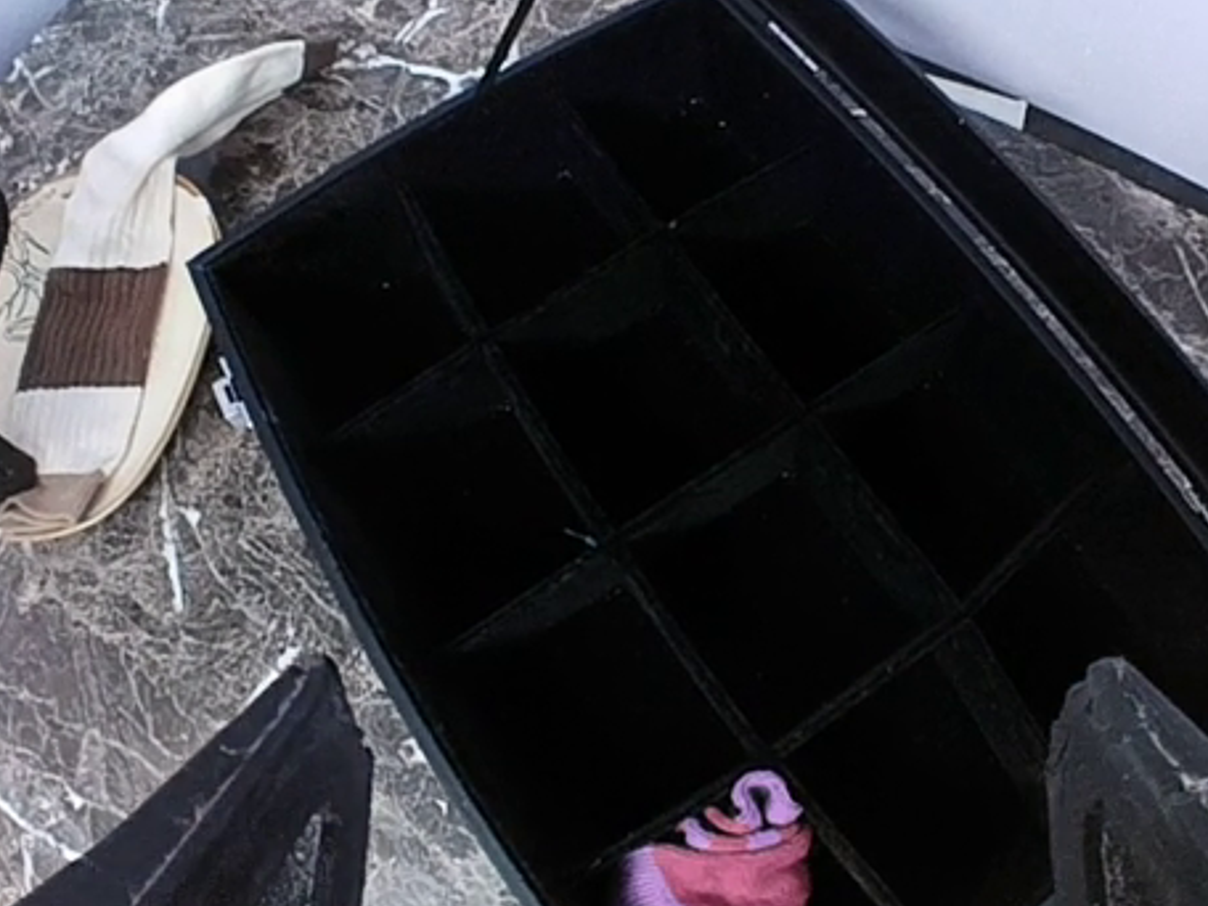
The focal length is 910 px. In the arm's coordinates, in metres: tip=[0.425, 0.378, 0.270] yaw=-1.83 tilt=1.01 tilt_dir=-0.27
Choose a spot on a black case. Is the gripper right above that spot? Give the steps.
Black case: pixel (650, 425)
Where the gripper would land: (702, 762)
Error right in the image ≈ -0.021 m
Error up in the image ≈ 0.128 m
Image right, in the arm's axes = (cos(yaw), sin(yaw)) = (cos(-1.83), sin(-1.83)) = (-0.256, -0.967)
Image up, in the arm's axes = (-sin(yaw), cos(yaw)) = (0.967, -0.256)
Move = error right × image right + error up × image up = -0.021 × (-0.256, -0.967) + 0.128 × (0.967, -0.256) = (0.129, -0.012) m
Goal = tip + move = (0.425, 0.378) + (0.129, -0.012) = (0.554, 0.366) m
Distance to move = √(0.129² + (-0.012)²) = 0.130 m
Lined up (within 0.02 m)? 0.130 ≥ 0.02, so no
